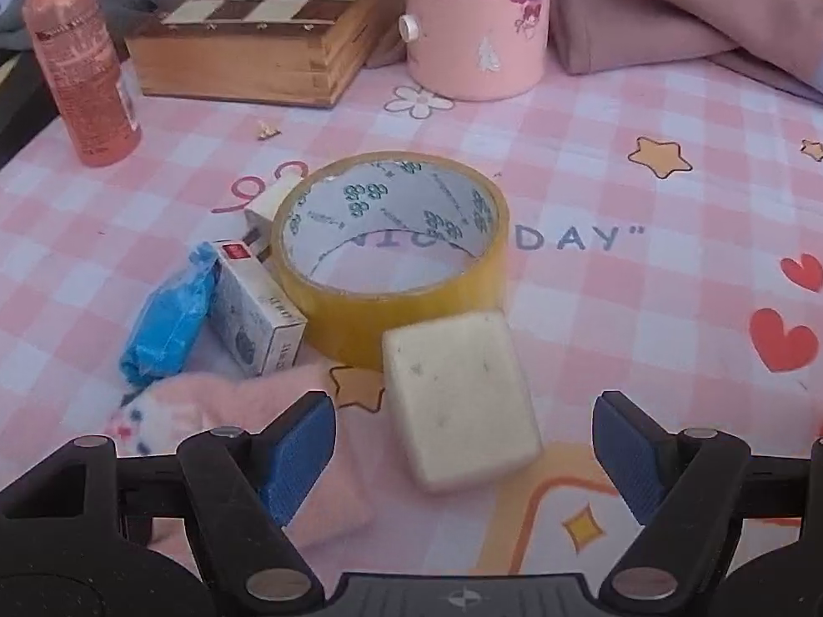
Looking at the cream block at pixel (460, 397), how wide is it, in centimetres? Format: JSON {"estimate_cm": 4.5}
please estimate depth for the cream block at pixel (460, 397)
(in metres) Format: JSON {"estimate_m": 0.191}
